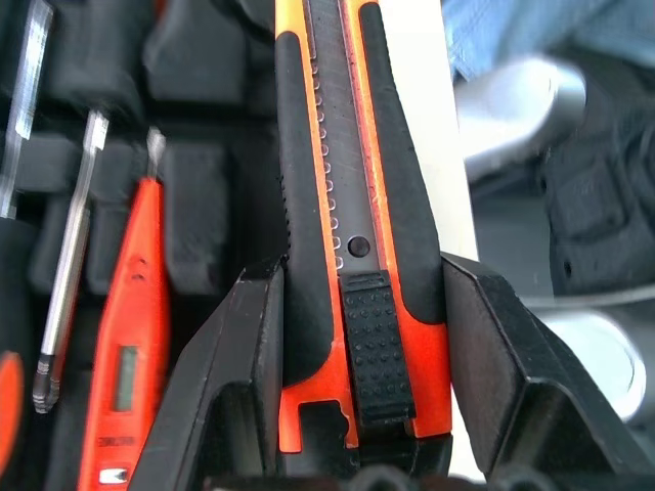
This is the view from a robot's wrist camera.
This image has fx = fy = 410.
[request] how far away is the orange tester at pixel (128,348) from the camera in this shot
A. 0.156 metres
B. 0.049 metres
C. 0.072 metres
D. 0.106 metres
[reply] D. 0.106 metres
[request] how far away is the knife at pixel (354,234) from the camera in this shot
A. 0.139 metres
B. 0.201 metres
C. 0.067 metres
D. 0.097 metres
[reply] D. 0.097 metres
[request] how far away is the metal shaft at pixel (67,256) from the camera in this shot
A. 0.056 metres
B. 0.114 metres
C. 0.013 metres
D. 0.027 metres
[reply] B. 0.114 metres
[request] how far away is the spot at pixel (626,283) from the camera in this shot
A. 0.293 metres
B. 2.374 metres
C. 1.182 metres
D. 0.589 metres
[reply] A. 0.293 metres
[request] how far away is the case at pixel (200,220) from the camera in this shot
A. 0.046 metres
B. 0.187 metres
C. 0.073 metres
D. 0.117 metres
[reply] D. 0.117 metres
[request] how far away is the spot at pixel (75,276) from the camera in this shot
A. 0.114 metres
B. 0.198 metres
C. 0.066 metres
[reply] A. 0.114 metres
